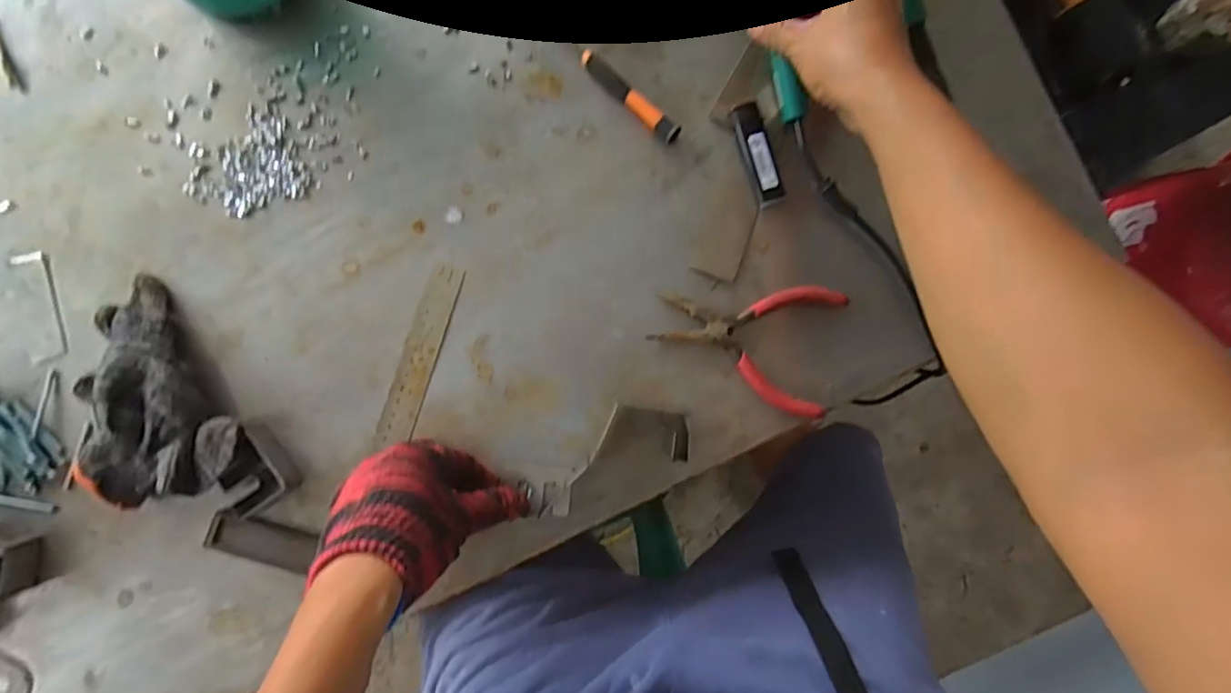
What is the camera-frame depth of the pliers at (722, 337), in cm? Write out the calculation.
Edges: (659, 296), (848, 296)
Real span across the view ~ 14.6 cm
Span in the image = 848 - 659 = 189 px
Focal length ~ 580 px
Distance from the camera = focal length * real span / span in the image = 580 * 14.6 / 189 = 44.8 cm
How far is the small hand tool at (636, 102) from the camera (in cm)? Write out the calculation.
Edges: (580, 55), (676, 139)
Real span across the view ~ 10.0 cm
Span in the image = sqrt((676 - 580)**2 + (139 - 55)**2) = 128 px
Distance from the camera = focal length * real span / span in the image = 580 * 10.0 / 128 = 45.3 cm
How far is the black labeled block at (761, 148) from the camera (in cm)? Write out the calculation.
Edges: (741, 104), (772, 203)
Real span across the view ~ 8.2 cm
Span in the image = sqrt((772 - 741)**2 + (203 - 104)**2) = 104 px
Distance from the camera = focal length * real span / span in the image = 580 * 8.2 / 104 = 45.7 cm
